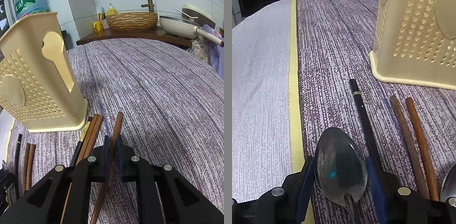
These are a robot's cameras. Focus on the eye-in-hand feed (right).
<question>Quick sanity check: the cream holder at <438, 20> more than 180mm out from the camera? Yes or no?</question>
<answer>No</answer>
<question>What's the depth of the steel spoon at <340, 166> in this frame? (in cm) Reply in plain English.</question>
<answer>From the lens, the steel spoon at <340, 166> is about 10.4cm away.</answer>
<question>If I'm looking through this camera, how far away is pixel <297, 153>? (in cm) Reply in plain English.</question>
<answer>The depth of pixel <297, 153> is 13.2cm.</answer>
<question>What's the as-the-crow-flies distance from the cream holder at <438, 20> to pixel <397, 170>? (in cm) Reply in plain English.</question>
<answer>The direct distance between the cream holder at <438, 20> and pixel <397, 170> works out to 13.6cm.</answer>
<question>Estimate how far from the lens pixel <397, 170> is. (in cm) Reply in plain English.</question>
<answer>Relative to the camera, pixel <397, 170> sits at a depth of 12.8cm.</answer>
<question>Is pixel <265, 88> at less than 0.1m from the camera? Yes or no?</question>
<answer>No</answer>
